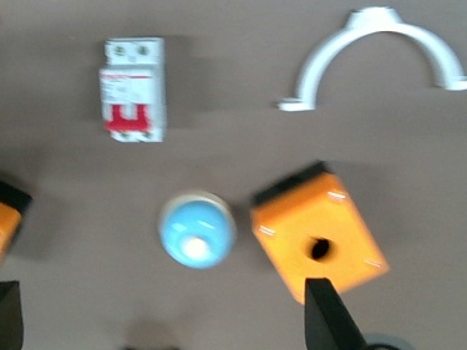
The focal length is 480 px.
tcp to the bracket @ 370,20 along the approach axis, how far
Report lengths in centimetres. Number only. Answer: 21.4
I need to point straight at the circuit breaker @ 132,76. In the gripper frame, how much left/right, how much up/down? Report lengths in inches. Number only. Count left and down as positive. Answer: 1.2, -2.5
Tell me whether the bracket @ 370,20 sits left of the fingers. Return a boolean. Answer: false
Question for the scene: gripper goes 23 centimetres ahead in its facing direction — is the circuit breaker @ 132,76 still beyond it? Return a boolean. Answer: false
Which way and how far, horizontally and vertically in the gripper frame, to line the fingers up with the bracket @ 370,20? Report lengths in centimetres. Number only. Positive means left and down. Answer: -14.6, -10.6
